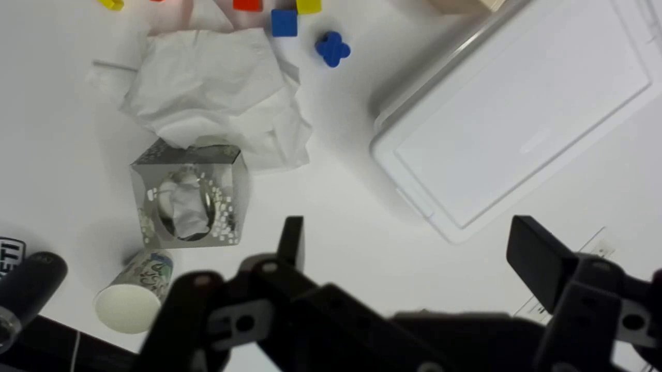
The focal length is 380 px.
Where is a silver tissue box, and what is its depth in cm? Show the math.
Location: (225, 212)
Endpoints: (189, 147), (193, 247)
Size in the image = √((193 − 189)² + (247 − 147)²) = 100 px
True size ≈ 12.4 cm
Distance from the camera = focal length × true size / size in the image = 380 × 12.4 / 100 = 47.1 cm
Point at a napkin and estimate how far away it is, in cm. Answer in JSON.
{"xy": [207, 88], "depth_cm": 45.9}
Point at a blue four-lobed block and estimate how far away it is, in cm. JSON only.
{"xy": [333, 49], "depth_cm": 48.2}
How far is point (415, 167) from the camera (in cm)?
46.9
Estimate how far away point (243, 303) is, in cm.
11.1
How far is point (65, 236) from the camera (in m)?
0.596
